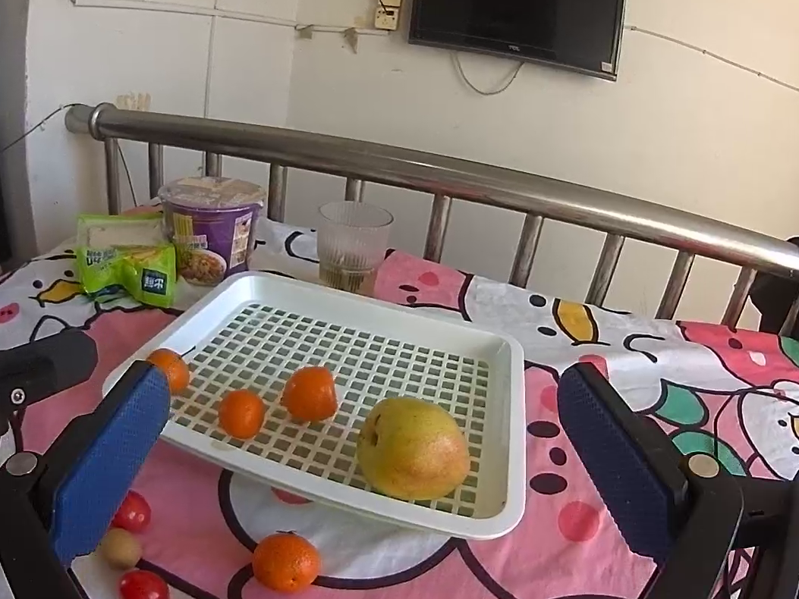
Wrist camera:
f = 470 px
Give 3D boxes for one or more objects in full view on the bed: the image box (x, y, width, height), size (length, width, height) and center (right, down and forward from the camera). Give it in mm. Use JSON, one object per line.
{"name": "brown round fruit", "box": [252, 532, 69, 60], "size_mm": [35, 27, 35], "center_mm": [-61, 163, 238]}

